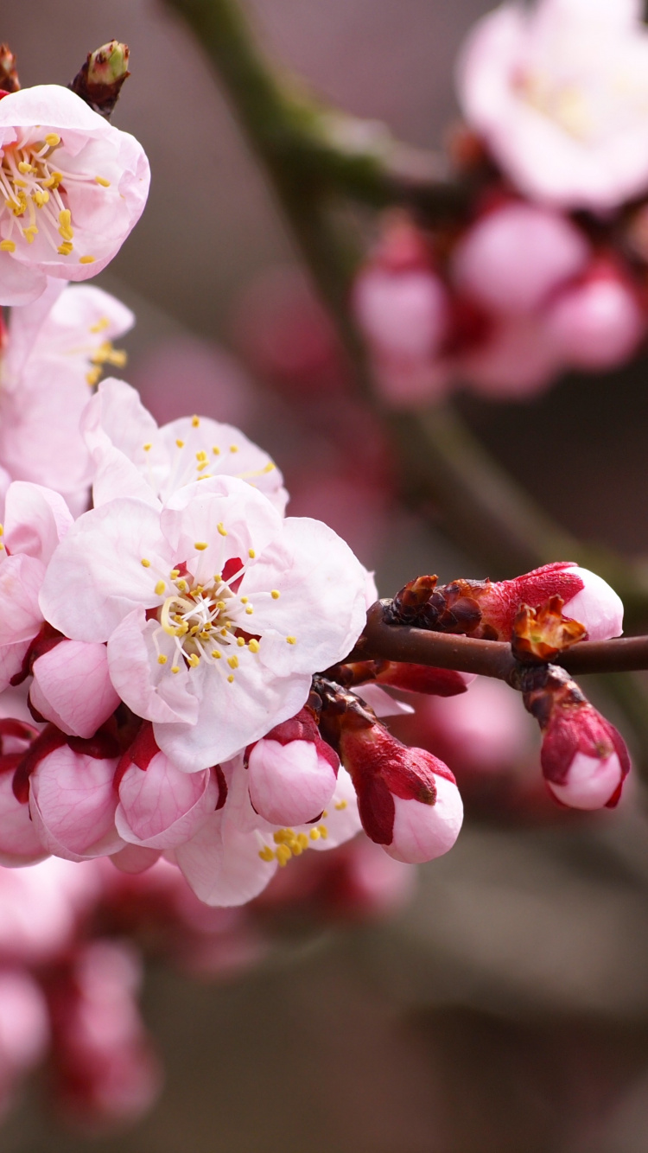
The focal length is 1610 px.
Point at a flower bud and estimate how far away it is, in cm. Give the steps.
Pixel: (392, 780)
Edge pixels: (316, 679), (443, 852)
Apparent size = sqrt((443 - 316)**2 + (852 - 679)**2) = 215 px
Real size ~ 1.7 cm
Distance from the camera = focal length * real size / apparent size = 1610 * 1.7 / 215 = 12.7 cm
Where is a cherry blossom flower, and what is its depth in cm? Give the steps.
Pixel: (206, 610)
Edge pixels: (47, 573), (352, 645)
Apparent size = sqrt((352 - 47)**2 + (645 - 573)**2) = 313 px
Real size ~ 2.4 cm
Distance from the camera = focal length * real size / apparent size = 1610 * 2.4 / 313 = 12.3 cm
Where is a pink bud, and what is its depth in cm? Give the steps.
Pixel: (548, 585)
Edge pixels: (479, 596), (621, 602)
Apparent size = sqrt((621 - 479)**2 + (602 - 596)**2) = 142 px
Real size ~ 1.1 cm
Distance from the camera = focal length * real size / apparent size = 1610 * 1.1 / 142 = 12.5 cm
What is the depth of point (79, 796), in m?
0.122
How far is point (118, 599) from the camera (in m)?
0.121
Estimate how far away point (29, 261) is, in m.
0.128
